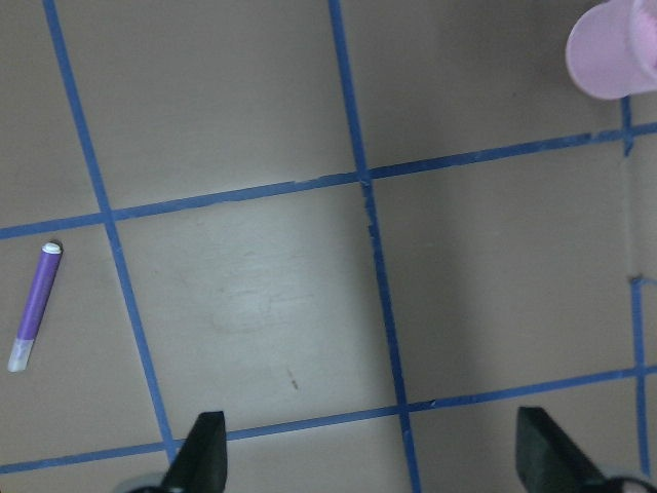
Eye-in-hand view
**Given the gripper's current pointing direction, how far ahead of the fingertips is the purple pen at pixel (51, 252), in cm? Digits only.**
23.9

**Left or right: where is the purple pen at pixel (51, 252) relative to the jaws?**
left

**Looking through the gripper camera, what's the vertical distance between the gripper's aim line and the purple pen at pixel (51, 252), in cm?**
2.7 up

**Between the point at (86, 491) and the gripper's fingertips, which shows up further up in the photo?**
the gripper's fingertips

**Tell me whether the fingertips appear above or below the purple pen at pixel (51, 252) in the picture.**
below

